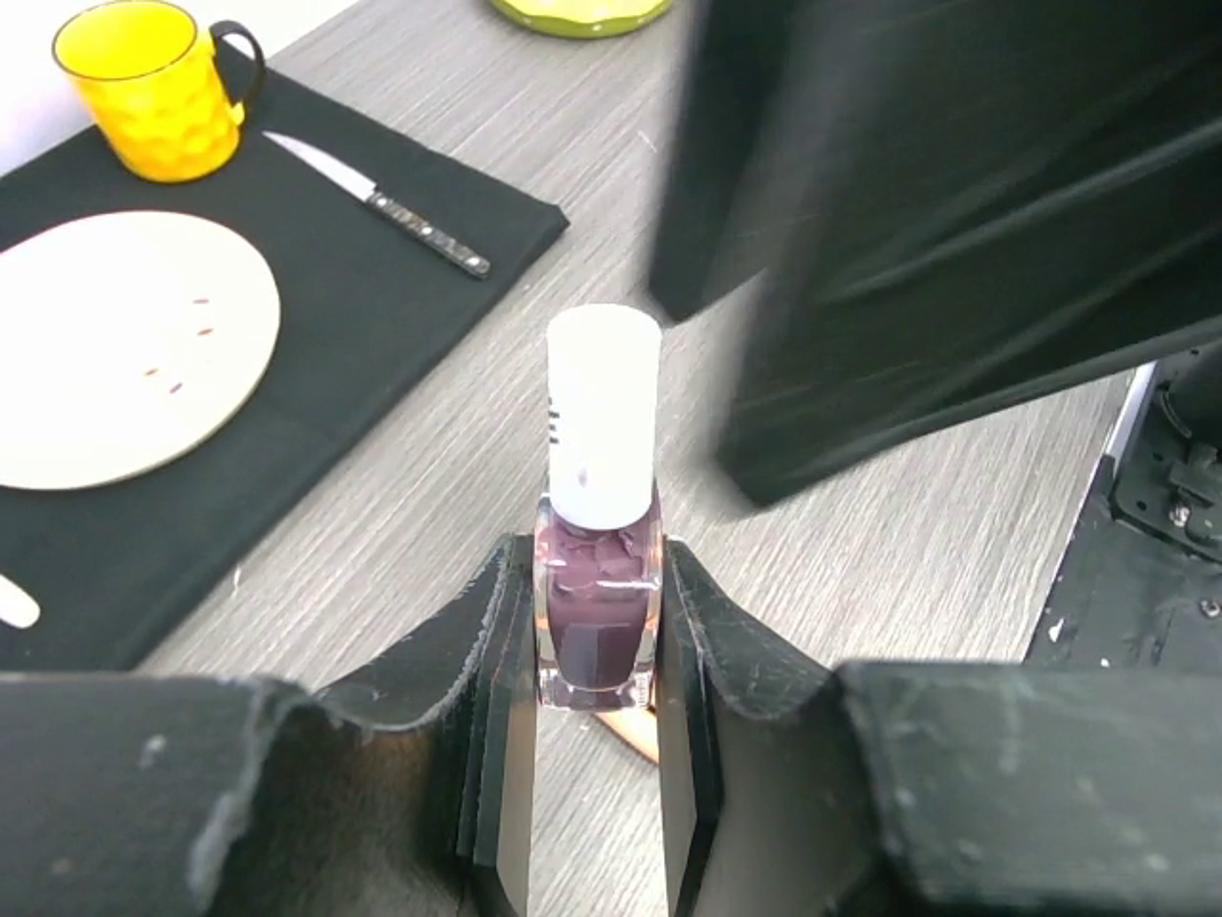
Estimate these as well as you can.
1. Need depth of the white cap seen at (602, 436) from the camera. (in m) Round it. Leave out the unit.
0.10
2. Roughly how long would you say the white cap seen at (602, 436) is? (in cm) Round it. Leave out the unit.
3
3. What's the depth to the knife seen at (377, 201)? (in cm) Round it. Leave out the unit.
52
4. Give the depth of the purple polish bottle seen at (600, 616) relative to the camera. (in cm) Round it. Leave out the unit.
11
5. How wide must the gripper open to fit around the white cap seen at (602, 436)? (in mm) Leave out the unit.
15
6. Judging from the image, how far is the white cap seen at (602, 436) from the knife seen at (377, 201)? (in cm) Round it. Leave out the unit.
49
